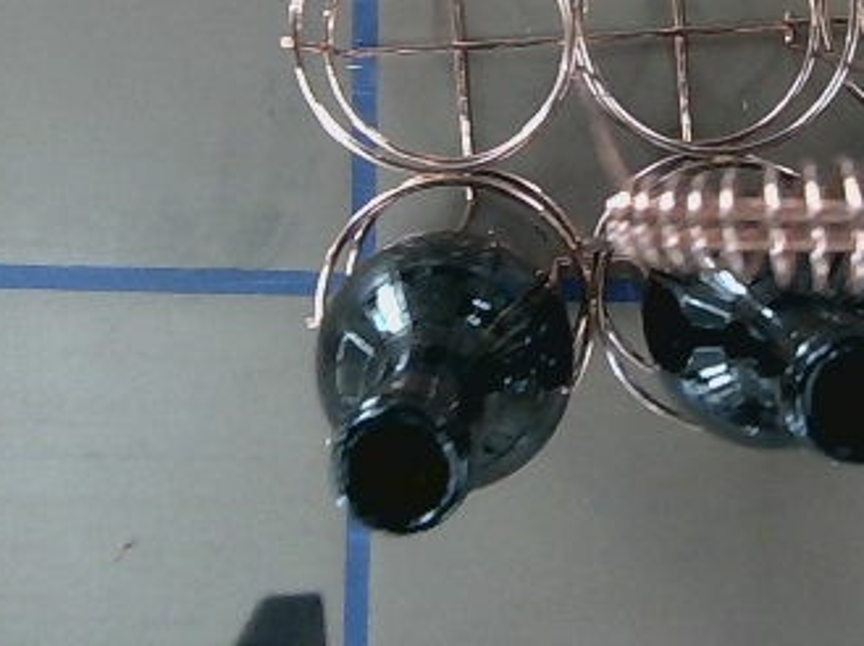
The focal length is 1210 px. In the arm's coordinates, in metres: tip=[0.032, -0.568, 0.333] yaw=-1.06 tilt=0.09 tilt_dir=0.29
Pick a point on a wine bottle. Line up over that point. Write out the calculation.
Wine bottle: at (770, 366)
Going straight down, the gripper lands at: (617, 300)
Offset right in the image ≈ 0.028 m
Offset up in the image ≈ 0.012 m (measured in the arm's xy plane; from this camera angle, the point appears below the landing spot)
Image right, in the arm's axes = (cos(yaw), sin(yaw)) = (cos(-1.06), sin(-1.06)) = (0.489, -0.872)
Image up, in the arm's axes = (-sin(yaw), cos(yaw)) = (0.872, 0.489)
Move = offset right × image right + offset up × image up = 0.028 × (0.489, -0.872) + 0.012 × (0.872, 0.489) = (0.024, -0.019) m
New position = tip + move = (0.032, -0.568) + (0.024, -0.019) = (0.056, -0.587) m
Length of the move = √(0.024² + (-0.019)²) = 0.031 m
Lined up before moving (within 0.02 m)? 0.031 ≥ 0.02, so no
